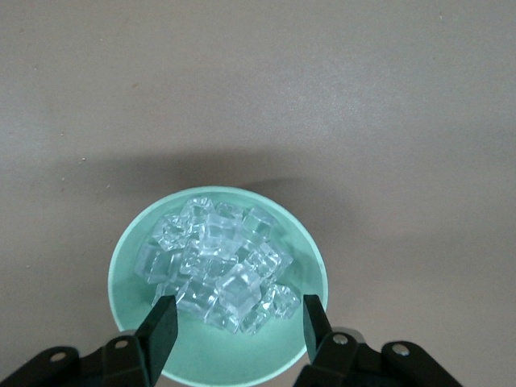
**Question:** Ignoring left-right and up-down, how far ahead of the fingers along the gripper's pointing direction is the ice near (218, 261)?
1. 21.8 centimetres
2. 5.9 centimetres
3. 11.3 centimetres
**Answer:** 2

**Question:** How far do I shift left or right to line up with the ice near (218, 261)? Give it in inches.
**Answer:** Left 0.7 inches

